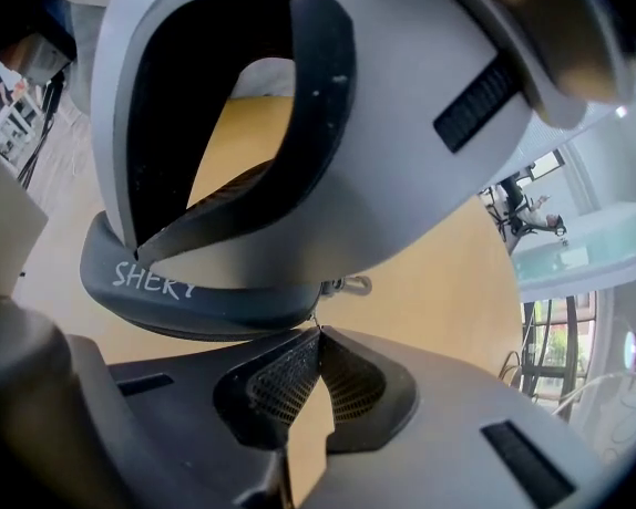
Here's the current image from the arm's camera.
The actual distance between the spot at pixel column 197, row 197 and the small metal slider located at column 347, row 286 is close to 15 centimetres.
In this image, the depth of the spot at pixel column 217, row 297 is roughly 6 centimetres.
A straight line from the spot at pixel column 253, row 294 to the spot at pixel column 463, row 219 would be 34 centimetres long.
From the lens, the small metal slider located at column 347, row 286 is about 14 centimetres away.
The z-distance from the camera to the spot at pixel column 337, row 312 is 13 centimetres.
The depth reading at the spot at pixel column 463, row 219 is 23 centimetres.
